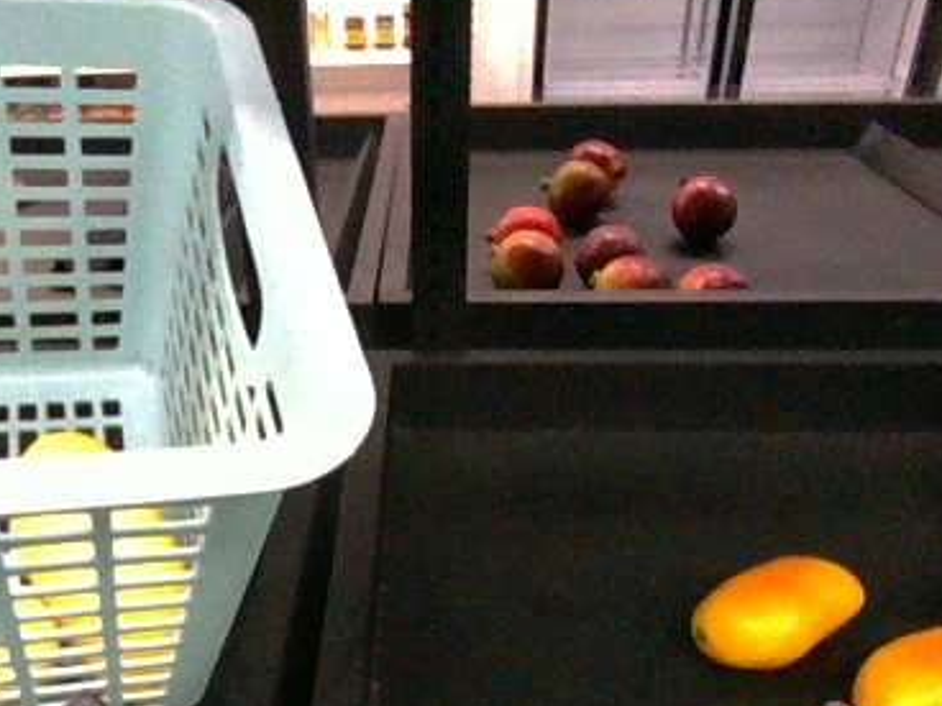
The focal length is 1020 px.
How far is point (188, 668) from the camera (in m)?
0.34
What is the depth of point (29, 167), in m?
0.45
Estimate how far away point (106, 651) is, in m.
0.33
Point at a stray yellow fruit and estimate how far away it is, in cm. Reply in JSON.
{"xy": [782, 607], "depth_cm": 63.2}
